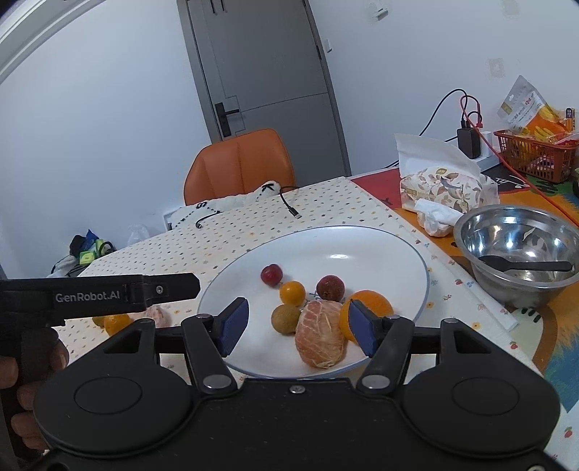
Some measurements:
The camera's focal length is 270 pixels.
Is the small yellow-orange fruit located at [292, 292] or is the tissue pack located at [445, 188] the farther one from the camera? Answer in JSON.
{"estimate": "tissue pack"}
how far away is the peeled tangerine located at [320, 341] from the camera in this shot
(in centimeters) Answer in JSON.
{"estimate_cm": 18.2}
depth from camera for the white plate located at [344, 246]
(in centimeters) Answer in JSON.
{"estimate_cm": 30.3}
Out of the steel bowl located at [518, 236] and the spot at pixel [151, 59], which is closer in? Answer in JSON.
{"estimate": "steel bowl located at [518, 236]"}
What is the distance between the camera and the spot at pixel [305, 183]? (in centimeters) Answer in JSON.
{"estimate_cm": 191.5}
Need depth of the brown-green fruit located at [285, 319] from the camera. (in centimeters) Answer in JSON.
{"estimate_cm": 22.0}
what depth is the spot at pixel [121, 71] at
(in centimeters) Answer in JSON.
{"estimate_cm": 130.0}
